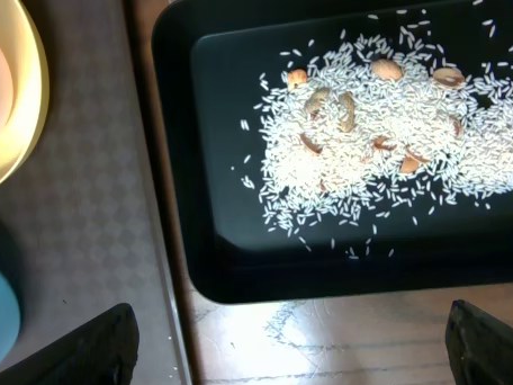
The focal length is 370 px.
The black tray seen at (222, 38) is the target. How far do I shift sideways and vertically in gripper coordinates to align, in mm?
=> Move the gripper 43mm left and 69mm up.
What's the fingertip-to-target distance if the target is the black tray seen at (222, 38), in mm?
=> About 212mm straight-line.
